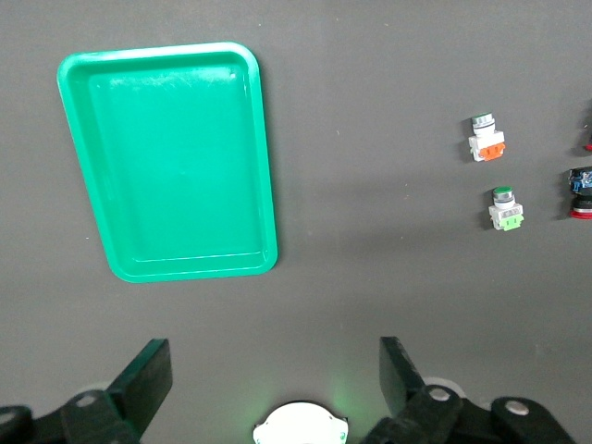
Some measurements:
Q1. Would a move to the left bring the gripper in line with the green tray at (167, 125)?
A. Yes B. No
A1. A. Yes

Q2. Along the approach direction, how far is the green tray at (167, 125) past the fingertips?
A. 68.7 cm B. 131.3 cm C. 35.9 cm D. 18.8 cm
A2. C. 35.9 cm

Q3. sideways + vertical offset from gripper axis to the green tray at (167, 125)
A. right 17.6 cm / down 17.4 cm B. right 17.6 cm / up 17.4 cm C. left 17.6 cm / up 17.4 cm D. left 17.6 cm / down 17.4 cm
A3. C. left 17.6 cm / up 17.4 cm

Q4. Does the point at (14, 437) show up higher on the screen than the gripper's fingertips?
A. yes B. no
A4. B. no

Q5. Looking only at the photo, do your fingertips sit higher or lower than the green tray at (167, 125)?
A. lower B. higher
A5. A. lower

